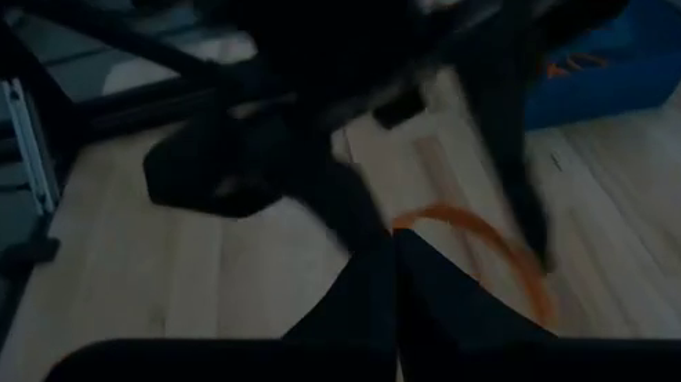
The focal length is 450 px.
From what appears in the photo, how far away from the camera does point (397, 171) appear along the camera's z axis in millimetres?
441

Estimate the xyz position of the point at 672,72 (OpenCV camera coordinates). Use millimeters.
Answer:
(302, -108, 394)

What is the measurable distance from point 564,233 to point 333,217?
277 mm

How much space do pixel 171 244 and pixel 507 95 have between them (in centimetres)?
37.4

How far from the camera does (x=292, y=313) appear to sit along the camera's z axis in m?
0.366

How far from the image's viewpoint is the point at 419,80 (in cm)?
16.2

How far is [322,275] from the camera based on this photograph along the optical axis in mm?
384

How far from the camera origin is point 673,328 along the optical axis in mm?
301

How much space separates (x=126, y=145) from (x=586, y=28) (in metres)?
0.532

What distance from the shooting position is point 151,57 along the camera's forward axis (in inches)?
19.74

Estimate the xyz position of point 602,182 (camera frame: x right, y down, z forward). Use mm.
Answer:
(229, -7, 386)

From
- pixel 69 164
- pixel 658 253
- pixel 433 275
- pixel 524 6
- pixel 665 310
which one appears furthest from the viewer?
pixel 69 164

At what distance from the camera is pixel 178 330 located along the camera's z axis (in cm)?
37.7

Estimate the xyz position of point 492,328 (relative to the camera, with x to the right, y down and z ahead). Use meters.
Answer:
(0.020, 0.019, 0.061)

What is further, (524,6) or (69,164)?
(69,164)

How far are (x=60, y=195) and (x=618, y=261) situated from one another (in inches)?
22.15

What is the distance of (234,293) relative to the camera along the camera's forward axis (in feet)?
1.277

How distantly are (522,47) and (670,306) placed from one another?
0.891ft

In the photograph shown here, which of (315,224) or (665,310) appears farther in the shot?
(315,224)

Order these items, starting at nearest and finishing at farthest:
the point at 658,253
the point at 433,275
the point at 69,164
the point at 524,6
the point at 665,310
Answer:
1. the point at 433,275
2. the point at 524,6
3. the point at 665,310
4. the point at 658,253
5. the point at 69,164

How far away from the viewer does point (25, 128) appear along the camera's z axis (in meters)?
0.494

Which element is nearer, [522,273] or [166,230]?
[522,273]
